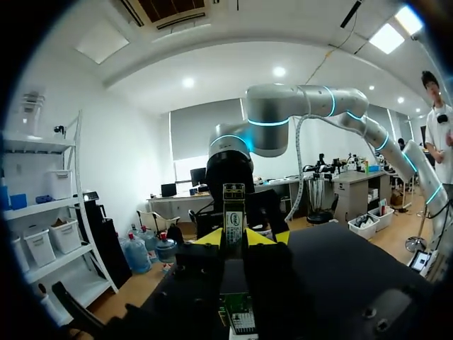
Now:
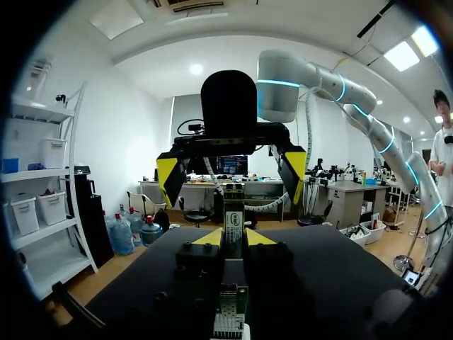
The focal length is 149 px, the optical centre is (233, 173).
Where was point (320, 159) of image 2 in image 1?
[321, 154]
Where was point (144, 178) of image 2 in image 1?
[152, 196]
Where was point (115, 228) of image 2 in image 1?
[130, 248]
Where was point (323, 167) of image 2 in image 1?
[325, 162]
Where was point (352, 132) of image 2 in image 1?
hidden
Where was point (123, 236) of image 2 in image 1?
[139, 255]
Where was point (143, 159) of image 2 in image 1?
[148, 177]
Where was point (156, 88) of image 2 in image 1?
[151, 105]
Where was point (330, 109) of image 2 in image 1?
hidden
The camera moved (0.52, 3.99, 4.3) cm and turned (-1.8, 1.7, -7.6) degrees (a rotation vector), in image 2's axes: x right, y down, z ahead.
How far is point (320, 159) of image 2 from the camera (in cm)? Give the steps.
Match in image 1: (321, 154)
Lens distortion: too large to triangulate
Estimated depth ≈ 196.6 cm
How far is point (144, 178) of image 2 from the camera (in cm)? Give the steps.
Match in image 1: (152, 196)
Lens distortion: too large to triangulate
Estimated depth ≈ 242.4 cm
